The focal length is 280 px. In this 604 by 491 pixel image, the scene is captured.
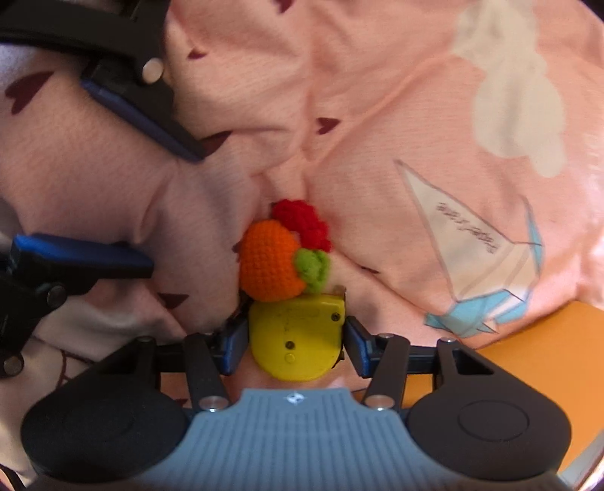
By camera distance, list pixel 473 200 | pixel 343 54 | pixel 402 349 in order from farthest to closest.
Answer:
pixel 473 200 → pixel 343 54 → pixel 402 349

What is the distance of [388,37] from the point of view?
0.105 m

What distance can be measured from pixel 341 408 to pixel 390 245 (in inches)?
4.37

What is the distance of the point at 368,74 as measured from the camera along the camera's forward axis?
11.8cm

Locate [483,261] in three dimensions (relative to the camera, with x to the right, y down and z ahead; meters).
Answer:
(0.111, 0.005, 0.144)

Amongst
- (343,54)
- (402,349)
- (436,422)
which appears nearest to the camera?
(436,422)

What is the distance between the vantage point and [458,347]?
0.264 ft

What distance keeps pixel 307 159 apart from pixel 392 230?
58 millimetres

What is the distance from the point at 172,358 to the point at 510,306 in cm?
19.2

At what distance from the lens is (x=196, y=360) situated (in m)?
0.075

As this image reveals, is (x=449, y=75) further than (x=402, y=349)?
Yes

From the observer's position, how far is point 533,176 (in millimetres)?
126

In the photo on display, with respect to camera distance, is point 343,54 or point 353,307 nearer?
point 343,54

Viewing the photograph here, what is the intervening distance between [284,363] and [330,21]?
15.7 centimetres

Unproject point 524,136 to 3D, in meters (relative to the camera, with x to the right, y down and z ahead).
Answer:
(0.143, -0.074, 0.124)

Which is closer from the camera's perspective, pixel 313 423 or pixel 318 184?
pixel 313 423

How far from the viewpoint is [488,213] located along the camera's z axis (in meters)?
0.137

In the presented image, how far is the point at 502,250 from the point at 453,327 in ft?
0.188

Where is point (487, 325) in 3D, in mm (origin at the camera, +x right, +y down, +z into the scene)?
(124, 46, 151)

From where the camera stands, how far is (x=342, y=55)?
0.107 metres

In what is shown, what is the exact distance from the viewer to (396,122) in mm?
131

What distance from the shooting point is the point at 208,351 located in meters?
0.082

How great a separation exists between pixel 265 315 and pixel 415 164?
10.8 cm
